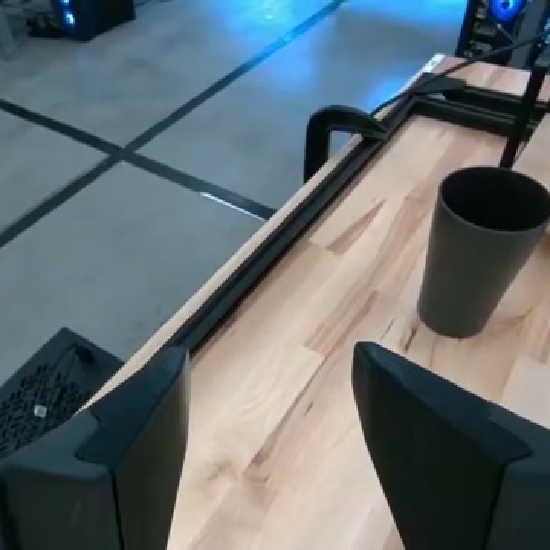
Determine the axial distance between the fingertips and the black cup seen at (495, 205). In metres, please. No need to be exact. It's 0.29 metres.
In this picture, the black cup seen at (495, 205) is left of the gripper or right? Right!
